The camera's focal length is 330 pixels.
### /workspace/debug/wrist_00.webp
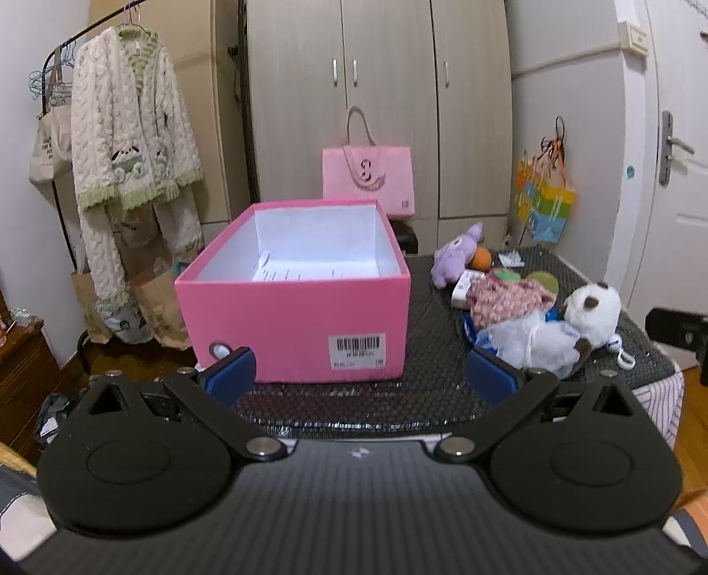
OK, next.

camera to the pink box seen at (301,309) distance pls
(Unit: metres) Around 0.270m.
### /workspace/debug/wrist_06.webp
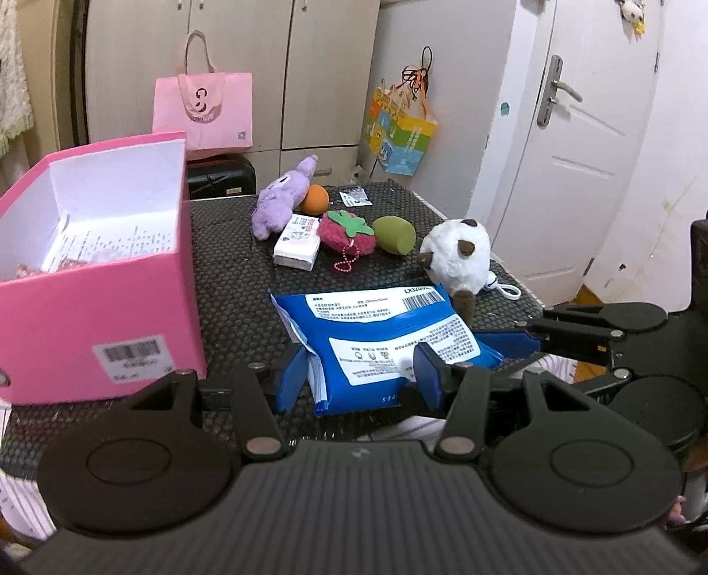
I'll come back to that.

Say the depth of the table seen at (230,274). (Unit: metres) The table seen at (230,274) sits about 0.311m away.
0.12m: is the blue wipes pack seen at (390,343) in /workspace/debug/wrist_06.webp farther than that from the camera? yes
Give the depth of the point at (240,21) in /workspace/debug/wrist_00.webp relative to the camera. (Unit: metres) I'd estimate 1.041m.
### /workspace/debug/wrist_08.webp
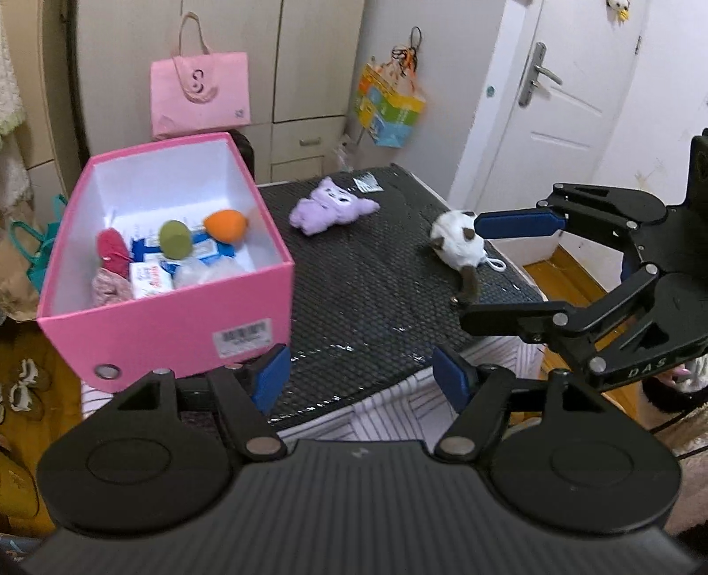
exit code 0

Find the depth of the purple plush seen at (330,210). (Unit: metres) That's 0.441m.
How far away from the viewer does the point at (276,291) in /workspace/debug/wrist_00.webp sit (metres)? 0.262m or so.
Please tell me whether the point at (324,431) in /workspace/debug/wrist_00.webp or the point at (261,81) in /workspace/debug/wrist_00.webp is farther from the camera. Farther: the point at (261,81) in /workspace/debug/wrist_00.webp
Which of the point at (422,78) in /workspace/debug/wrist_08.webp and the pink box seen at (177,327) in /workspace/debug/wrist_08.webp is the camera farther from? The point at (422,78) in /workspace/debug/wrist_08.webp is deeper.
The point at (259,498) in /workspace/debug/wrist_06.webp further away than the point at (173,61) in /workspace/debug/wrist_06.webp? no
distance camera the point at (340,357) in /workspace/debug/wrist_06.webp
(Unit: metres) It's 0.159m away.
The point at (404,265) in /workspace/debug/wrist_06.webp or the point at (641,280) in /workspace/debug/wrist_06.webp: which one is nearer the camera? The nearer one is the point at (404,265) in /workspace/debug/wrist_06.webp.
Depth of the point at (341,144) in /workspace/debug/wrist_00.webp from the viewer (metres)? Roughly 1.156m.
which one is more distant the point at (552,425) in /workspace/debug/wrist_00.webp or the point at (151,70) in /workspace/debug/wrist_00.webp The point at (151,70) in /workspace/debug/wrist_00.webp is further.
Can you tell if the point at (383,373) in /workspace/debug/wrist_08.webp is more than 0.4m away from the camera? no
